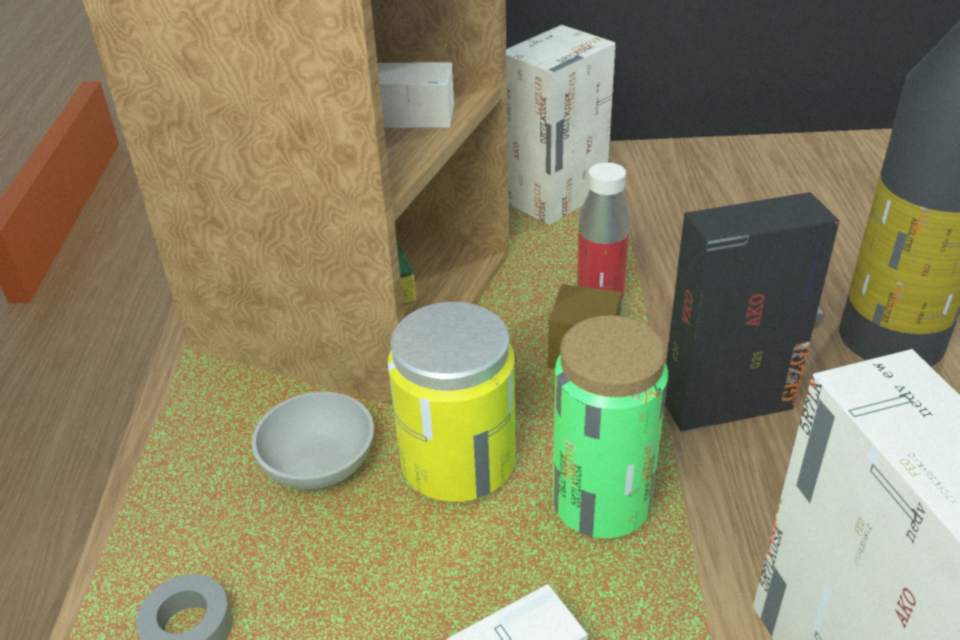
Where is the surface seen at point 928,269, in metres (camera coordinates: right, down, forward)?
(0.344, -0.039, 0.718)

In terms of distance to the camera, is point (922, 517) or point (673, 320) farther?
point (673, 320)

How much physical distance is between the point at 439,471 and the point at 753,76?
2.362ft

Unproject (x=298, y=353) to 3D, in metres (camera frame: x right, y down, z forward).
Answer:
(-0.150, 0.028, 0.775)

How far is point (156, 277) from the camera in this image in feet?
7.306

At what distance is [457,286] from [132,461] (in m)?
0.321

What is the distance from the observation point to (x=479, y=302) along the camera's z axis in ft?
2.860

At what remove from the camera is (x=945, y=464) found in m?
0.430

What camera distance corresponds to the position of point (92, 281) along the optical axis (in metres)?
2.223

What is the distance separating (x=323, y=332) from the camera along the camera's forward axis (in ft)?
2.449

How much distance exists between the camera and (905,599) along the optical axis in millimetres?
444

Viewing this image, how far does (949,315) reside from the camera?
75.0 cm

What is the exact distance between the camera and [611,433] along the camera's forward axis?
1.917ft

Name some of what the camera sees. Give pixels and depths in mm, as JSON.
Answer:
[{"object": "bottle", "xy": [604, 231], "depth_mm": 784}]

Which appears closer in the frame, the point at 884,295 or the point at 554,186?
the point at 884,295

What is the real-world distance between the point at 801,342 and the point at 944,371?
167 mm

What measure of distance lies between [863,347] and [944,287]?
8.7 centimetres

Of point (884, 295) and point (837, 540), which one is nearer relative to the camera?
point (837, 540)
